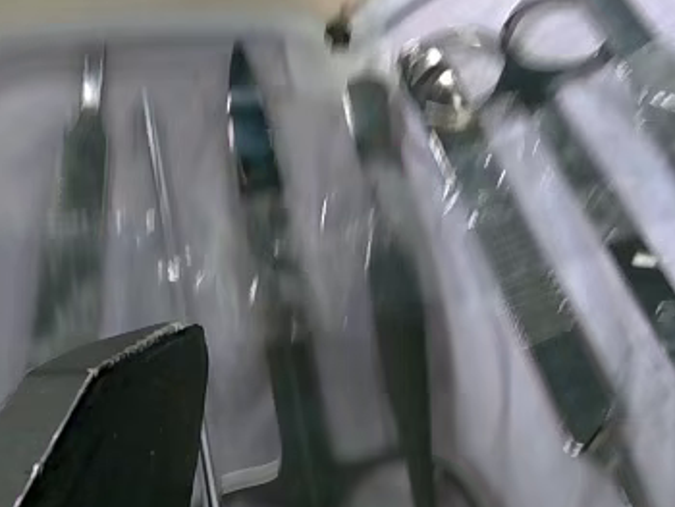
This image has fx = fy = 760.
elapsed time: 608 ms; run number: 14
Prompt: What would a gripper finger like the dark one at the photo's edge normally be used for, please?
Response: Gripping and holding objects.

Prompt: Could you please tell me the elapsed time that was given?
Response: 608 ms.

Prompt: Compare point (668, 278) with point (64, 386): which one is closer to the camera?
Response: point (64, 386)

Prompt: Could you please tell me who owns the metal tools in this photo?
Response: I'm sorry, but the photo can't show who owns them.

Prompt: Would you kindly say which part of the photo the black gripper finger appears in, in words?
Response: In the lower left corner.

